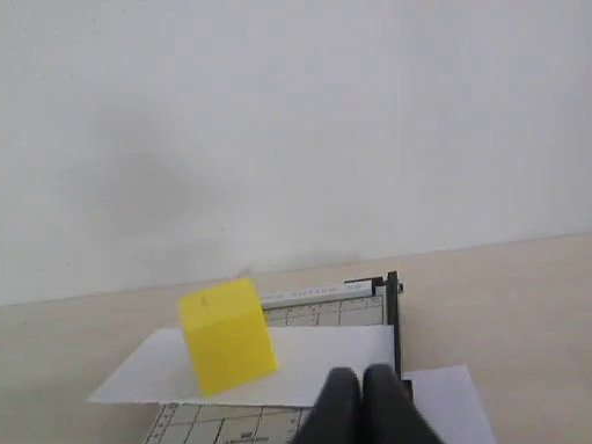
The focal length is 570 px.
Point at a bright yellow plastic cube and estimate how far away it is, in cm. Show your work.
Position in the image: (223, 319)
Opposite edges: (212, 286), (240, 384)
Span in the image = √((240 - 212)² + (384 - 286)²) = 102 px
Actual span ≈ 8.4 cm
Distance from the camera = focal length · actual span / span in the image = 570 · 8.4 / 102 = 46.9 cm
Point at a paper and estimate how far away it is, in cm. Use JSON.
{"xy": [158, 373], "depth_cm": 48.7}
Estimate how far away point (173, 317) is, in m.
0.661
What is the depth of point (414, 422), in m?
0.092
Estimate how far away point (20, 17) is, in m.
0.601
